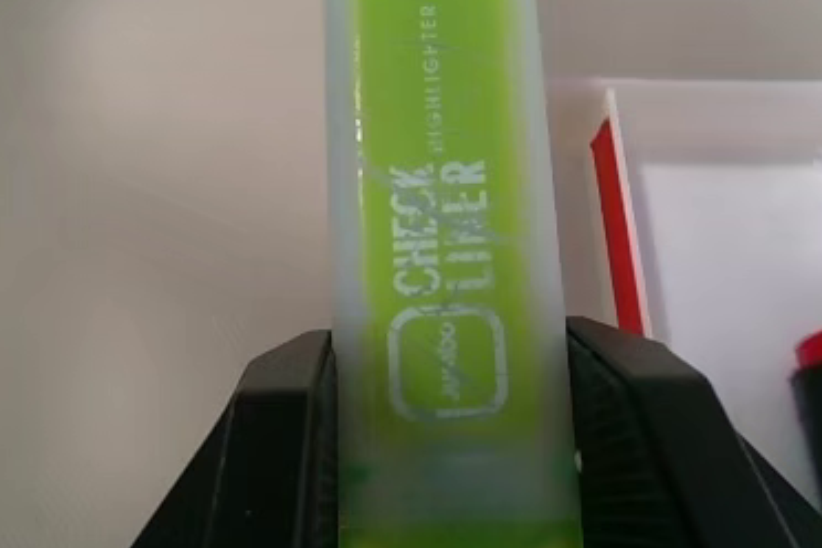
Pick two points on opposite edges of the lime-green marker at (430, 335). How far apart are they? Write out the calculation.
Actual size: about 2.3 cm
Opposite edges: (335, 337), (562, 334)
Size in pixels = sqrt((562 - 335)^2 + (337 - 334)^2) = 227 px
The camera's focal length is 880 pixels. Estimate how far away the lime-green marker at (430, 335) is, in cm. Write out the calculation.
Distance from the camera = focal length * actual size / size in pixels = 880 * 2.3 / 227 = 8.9 cm
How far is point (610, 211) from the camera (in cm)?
14.5
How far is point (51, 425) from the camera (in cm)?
13.6
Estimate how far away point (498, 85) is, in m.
0.097
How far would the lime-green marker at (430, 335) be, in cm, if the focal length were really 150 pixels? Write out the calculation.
Distance from the camera = focal length * actual size / size in pixels = 150 * 2.3 / 227 = 1.5 cm
